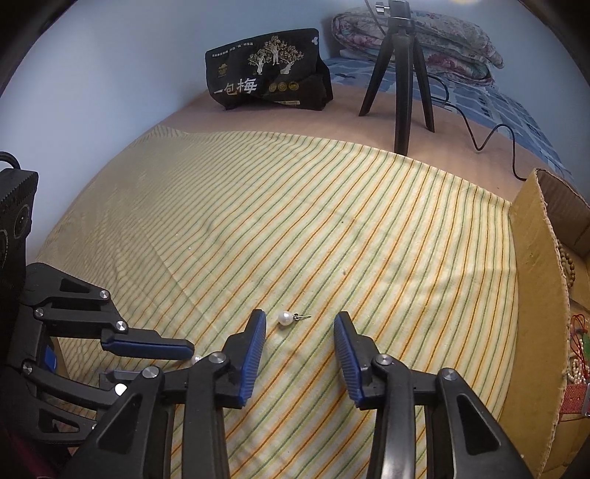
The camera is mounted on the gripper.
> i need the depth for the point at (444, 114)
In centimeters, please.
about 28.7 centimeters
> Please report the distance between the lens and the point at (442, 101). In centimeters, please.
about 36.6 centimeters
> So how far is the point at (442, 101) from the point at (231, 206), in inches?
about 21.7 inches
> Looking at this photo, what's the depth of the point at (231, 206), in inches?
about 7.7 inches
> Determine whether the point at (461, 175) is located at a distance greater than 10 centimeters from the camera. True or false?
true
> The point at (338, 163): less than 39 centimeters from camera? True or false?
true
